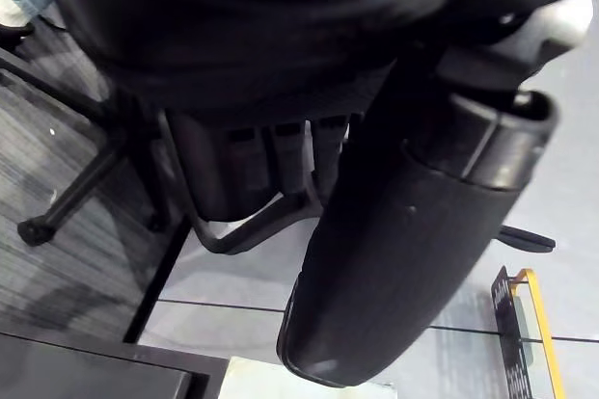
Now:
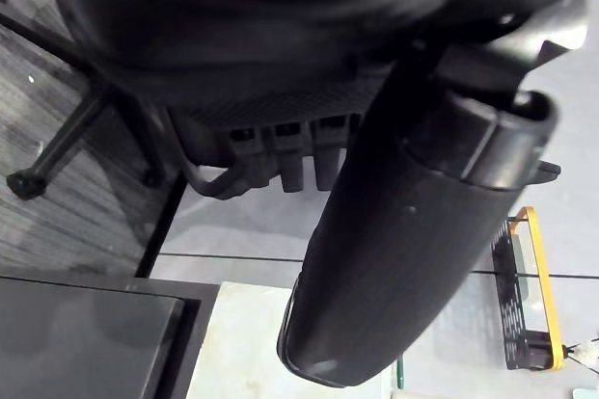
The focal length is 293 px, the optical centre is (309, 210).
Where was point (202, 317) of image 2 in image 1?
[210, 395]
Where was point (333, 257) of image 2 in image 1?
on the gripper
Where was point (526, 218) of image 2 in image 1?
[526, 280]
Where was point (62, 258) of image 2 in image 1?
[61, 305]
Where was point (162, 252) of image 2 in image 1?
[161, 299]
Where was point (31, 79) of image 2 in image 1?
[52, 132]
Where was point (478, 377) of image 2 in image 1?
out of view
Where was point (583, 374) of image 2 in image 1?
out of view
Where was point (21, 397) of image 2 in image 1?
out of view
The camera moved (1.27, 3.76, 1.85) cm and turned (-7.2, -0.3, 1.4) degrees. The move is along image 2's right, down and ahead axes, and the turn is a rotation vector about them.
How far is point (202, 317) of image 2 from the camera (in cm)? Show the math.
In image 1: (210, 395)
Lens distortion: small
Corrected for the turn = (210, 395) rotated by (7.2, 0.3, -1.4) degrees = (222, 349)
Shift in y = 349 - 317 = 32 px
Pixels from centre = 349 - 210 = 139 px
Depth = (focal length · move down - pixels from centre · move ahead) / shift = (293 · 3.76 - 139 · 1.85) / 32 = (1101.68 - 257.15) / 32 = 844.53 / 32 = 26.4 cm
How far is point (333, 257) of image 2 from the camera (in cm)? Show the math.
In image 1: it moves with the camera, so can't triangulate
Depth by eye ≈ 6.5 cm
